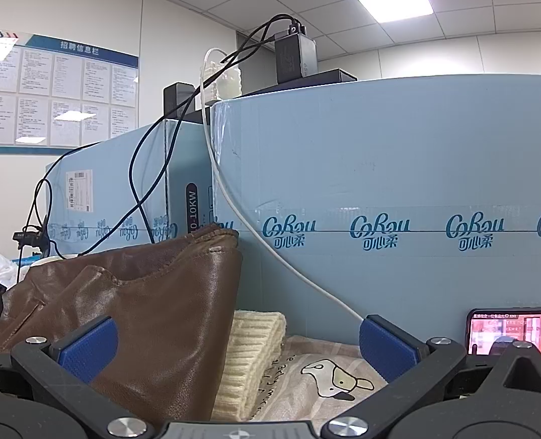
How far back from the lens is the point at (227,109)? The point at (227,109) sits about 38 centimetres away.
Ranking the point at (466,173) and the point at (513,410) by distance from the camera, which comes out farther? That's the point at (466,173).
Please tell me whether the point at (190,189) or the point at (39,154) is farther from the camera. The point at (39,154), I'd say.
What's the camera depth reading for the point at (84,222)? Somewhere near 60 centimetres.
